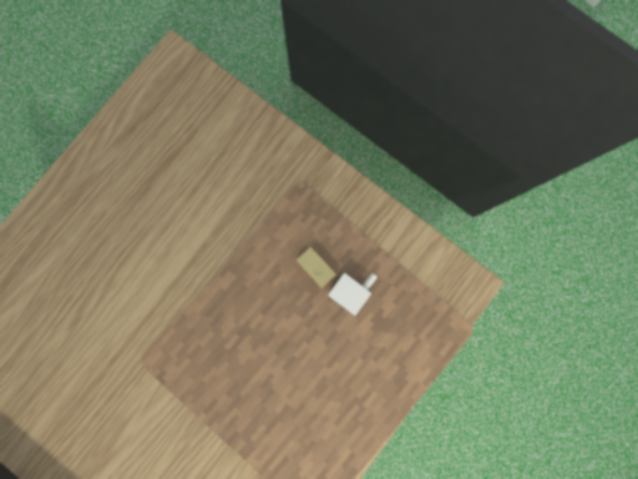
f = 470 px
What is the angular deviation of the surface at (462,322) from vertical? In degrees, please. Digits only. 85
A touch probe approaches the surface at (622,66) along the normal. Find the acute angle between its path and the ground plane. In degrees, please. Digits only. 0
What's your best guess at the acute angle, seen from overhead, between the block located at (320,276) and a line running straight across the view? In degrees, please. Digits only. 47
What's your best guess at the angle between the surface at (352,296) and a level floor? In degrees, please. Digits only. 0
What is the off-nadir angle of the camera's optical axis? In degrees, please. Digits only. 7
